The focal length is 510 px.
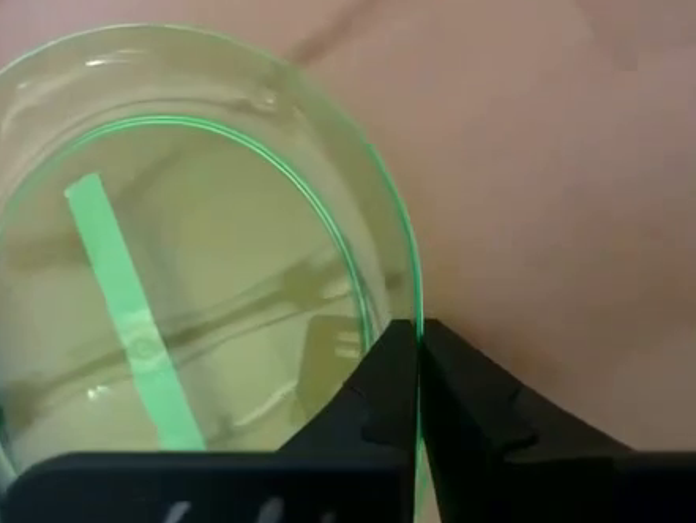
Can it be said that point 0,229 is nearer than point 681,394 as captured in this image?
No

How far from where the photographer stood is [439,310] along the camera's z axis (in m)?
0.108

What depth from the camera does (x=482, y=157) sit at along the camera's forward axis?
0.104 metres

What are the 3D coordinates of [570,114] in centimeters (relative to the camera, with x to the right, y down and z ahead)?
(4.3, -2.8, 9.6)

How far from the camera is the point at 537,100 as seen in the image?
9.9 cm

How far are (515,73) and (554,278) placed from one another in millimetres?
42

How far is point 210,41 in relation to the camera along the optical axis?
130 mm

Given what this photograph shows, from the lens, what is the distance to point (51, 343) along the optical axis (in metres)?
0.158

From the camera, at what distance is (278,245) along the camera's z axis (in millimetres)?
126

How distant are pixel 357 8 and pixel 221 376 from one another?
0.095 m

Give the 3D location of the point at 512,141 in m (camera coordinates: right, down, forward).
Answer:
(0.033, -0.024, 0.101)

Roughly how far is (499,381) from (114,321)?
0.116 m

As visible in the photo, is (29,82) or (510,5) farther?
(29,82)

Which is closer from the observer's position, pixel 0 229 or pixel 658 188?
pixel 658 188

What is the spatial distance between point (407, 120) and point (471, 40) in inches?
0.81

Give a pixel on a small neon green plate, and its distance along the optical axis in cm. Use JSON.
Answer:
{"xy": [139, 270], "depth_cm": 14.5}

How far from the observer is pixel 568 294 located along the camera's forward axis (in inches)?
3.83

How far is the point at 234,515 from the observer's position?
0.035 metres
